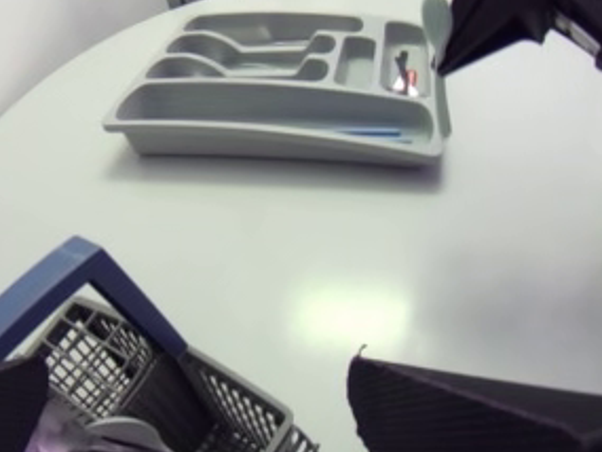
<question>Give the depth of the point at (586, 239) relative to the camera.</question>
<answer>38.8 centimeters.</answer>
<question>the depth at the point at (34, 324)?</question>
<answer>13.6 centimeters.</answer>
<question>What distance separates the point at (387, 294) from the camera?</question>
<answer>That's 37.7 centimeters.</answer>
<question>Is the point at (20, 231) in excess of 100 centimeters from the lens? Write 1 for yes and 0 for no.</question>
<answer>0</answer>
